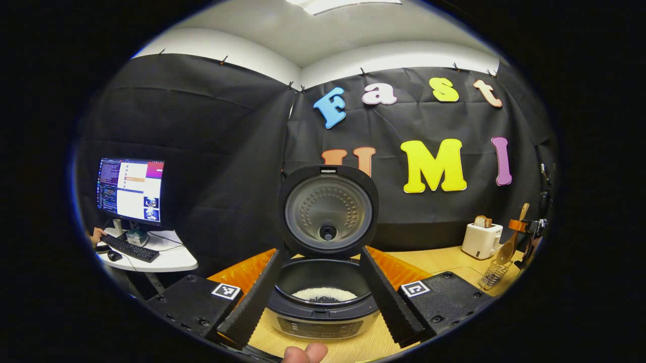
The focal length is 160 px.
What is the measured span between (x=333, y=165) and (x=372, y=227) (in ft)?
0.573

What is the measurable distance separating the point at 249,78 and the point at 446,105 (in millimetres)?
1178

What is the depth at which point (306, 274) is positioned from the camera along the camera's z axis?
30.9 centimetres

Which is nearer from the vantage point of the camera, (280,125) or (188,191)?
(188,191)

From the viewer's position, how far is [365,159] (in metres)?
0.816

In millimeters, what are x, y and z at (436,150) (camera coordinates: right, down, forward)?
(538, -173, 600)

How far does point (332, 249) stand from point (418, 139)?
0.684 meters

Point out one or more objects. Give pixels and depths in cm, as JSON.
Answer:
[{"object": "round black rice cooker", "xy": [323, 297], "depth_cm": 27.0}]

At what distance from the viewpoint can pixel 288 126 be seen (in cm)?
107.1

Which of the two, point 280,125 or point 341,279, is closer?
point 341,279

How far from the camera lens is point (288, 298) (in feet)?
0.575

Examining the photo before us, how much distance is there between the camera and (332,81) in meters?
0.973

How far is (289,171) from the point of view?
3.291ft

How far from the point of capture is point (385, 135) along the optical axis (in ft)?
2.501

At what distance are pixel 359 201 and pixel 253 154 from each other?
0.775 meters

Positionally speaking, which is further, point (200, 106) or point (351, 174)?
point (200, 106)

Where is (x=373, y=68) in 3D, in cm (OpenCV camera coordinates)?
(37.4, -93.9, 83.0)

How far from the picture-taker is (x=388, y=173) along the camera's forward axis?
0.738 m
